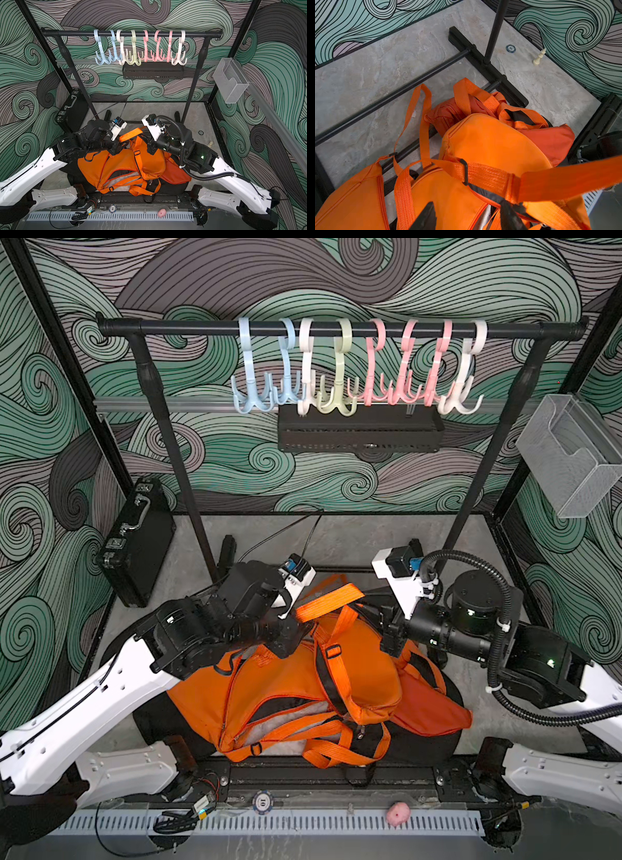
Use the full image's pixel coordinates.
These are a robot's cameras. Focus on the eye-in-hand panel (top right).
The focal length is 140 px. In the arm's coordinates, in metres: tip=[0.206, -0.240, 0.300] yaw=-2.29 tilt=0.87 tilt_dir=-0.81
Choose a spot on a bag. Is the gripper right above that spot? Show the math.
Bag: pixel (447, 206)
Spot straight below the gripper: (456, 195)
Gap right in the picture: about -0.019 m
Gap up in the picture: about -0.021 m
Picture right, in the arm's axes = (cos(yaw), sin(yaw)) = (cos(-2.29), sin(-2.29)) = (-0.659, -0.752)
Picture up, in the arm's axes = (-sin(yaw), cos(yaw)) = (0.752, -0.659)
Move = gap right * picture right + gap up * picture up = -0.019 * (-0.659, -0.752) + (-0.021) * (0.752, -0.659) = (-0.003, 0.028) m
Target = tip + move = (0.206, -0.240) + (-0.003, 0.028) = (0.203, -0.212) m
Distance to move = sqrt((-0.003)^2 + 0.028^2) = 0.028 m
Lined up (within 0.02 m)? 0.028 >= 0.02, so no
